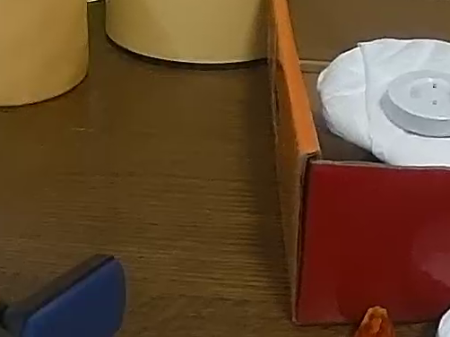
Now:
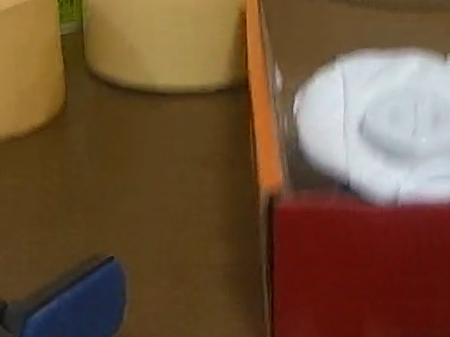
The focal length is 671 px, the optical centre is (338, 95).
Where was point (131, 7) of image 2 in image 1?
out of view
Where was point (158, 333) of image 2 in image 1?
[183, 291]
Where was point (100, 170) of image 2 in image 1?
[124, 137]
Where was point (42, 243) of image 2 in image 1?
[69, 204]
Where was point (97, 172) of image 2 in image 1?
[120, 139]
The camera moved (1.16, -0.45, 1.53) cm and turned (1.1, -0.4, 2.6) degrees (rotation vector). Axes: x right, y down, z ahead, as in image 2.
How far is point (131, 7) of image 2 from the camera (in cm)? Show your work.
Match in image 1: out of view, so can't triangulate
Estimated depth ≈ 38.3 cm
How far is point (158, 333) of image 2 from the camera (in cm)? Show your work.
Match in image 1: (183, 291)
Lens distortion: too large to triangulate
Estimated depth ≈ 22.2 cm
